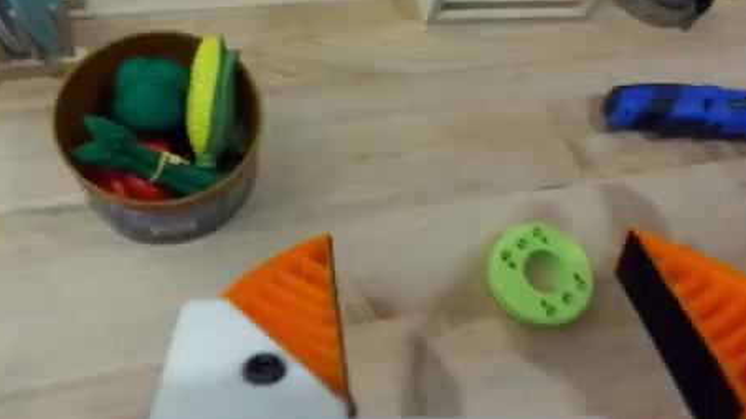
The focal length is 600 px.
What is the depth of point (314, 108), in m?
0.544
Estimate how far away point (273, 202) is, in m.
0.504
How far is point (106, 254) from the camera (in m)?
0.465
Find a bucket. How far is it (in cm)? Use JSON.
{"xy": [174, 220], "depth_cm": 41.8}
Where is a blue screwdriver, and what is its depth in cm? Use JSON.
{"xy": [665, 109], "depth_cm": 56.9}
